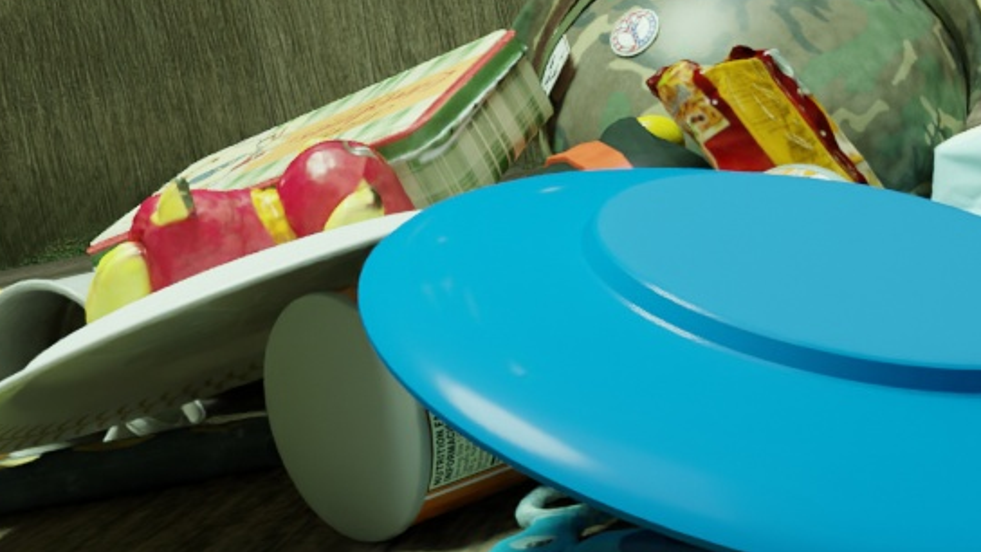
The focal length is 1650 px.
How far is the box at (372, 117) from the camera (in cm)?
75.7
